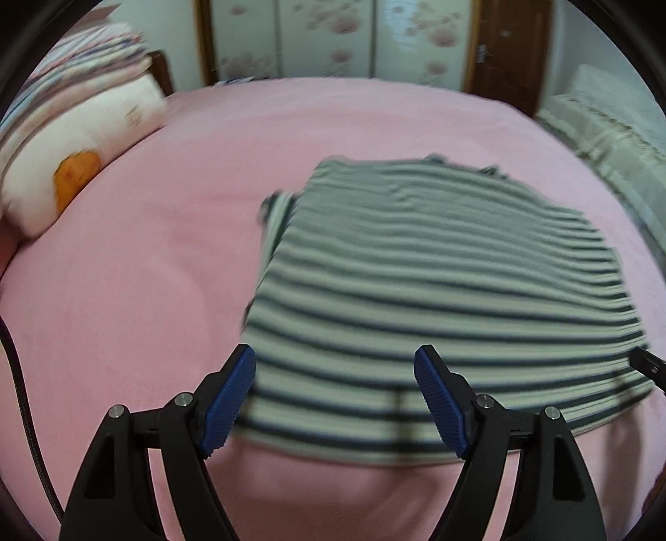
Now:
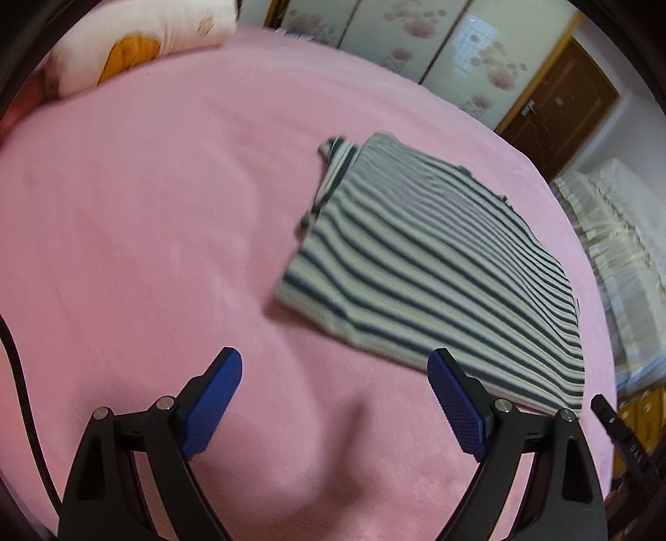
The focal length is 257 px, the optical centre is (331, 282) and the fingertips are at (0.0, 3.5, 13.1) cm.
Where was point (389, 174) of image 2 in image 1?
[337, 215]
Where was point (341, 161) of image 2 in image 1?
[276, 226]
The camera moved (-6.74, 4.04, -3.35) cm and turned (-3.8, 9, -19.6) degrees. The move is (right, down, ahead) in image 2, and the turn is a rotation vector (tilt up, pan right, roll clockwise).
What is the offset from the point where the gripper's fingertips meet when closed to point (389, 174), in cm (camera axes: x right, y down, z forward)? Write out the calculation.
Same point in image 1: (337, 215)
Lens distortion: small
Corrected for the turn = (337, 215) rotated by (3.8, -9, 19.6) degrees = (323, 196)
Parallax in x = 323 - 389 = -66 px
Pixels from centre = 323 - 331 = -8 px
Depth = (focal length · move right - pixels from centre · move ahead) / parallax = (257 · (-6.74) - (-8) · (-3.35)) / (-66) = (-1732.18 - 26.8) / (-66) = -1758.98 / (-66) = 26.7 cm
Right of the camera ≈ 6.5 cm
Down from the camera ≈ -12.2 cm
From the fingertips = (right, down, depth) - fingertips = (6.5, -12.2, 26.7) - (0.0, 3.5, 13.1) = (6.5, -15.7, 13.6) cm
Between the fingers? no
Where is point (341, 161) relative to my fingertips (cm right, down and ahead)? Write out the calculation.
Same point in image 1: (276, 226)
Lens distortion: small
Corrected for the turn = (276, 226) rotated by (3.8, -9, 19.6) degrees = (258, 182)
Parallax in x = 258 - 341 = -83 px
Pixels from centre = 258 - 331 = -73 px
Depth = (focal length · move right - pixels from centre · move ahead) / parallax = (257 · (-6.74) - (-73) · (-3.35)) / (-83) = (-1732.18 - 244.55) / (-83) = -1976.73 / (-83) = 23.8 cm
Right of the camera ≈ 1.0 cm
Down from the camera ≈ -12.1 cm
From the fingertips = (right, down, depth) - fingertips = (1.0, -12.1, 23.8) - (0.0, 3.5, 13.1) = (1.0, -15.6, 10.7) cm
Between the fingers? no
